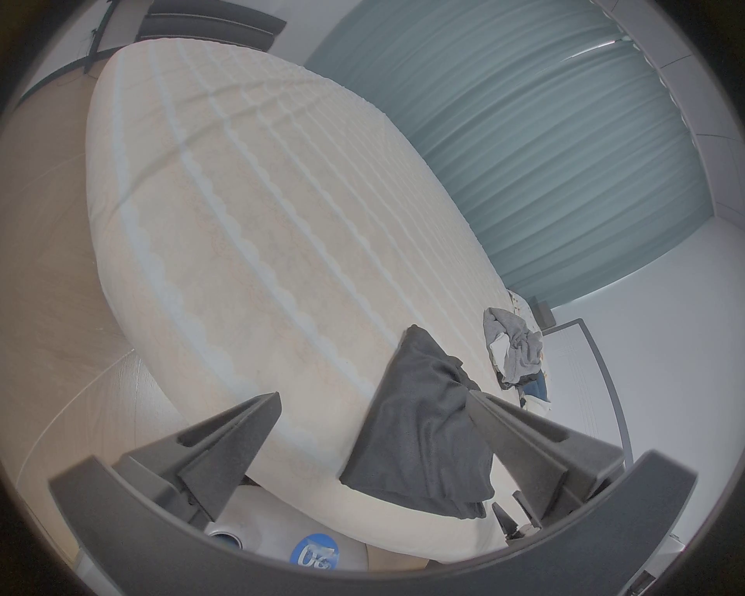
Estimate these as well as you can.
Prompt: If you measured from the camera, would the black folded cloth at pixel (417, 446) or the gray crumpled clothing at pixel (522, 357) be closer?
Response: the black folded cloth

